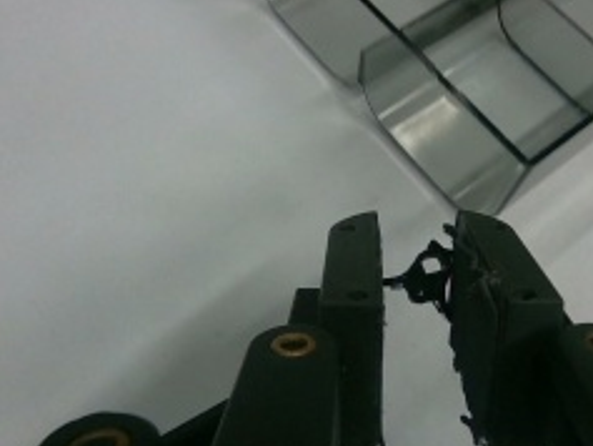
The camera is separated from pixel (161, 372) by 0.155m.
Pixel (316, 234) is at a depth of 0.168m.
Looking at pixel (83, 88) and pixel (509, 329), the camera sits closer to pixel (509, 329).
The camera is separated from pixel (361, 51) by 0.161m.
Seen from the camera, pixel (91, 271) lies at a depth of 0.168m.
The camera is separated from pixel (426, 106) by 0.147m.
